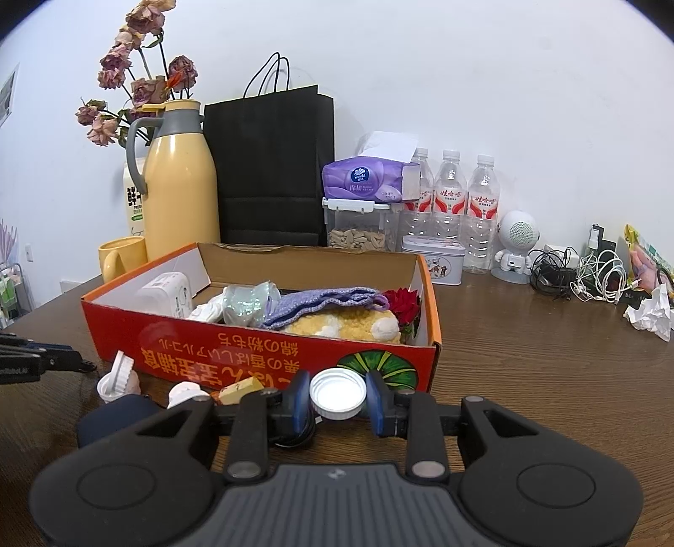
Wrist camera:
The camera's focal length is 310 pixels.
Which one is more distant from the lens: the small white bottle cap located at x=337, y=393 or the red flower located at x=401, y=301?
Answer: the red flower
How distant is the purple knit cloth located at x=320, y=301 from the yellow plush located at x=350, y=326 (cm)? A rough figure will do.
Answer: roughly 3 centimetres
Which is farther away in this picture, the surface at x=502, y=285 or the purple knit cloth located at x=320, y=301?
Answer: the surface at x=502, y=285
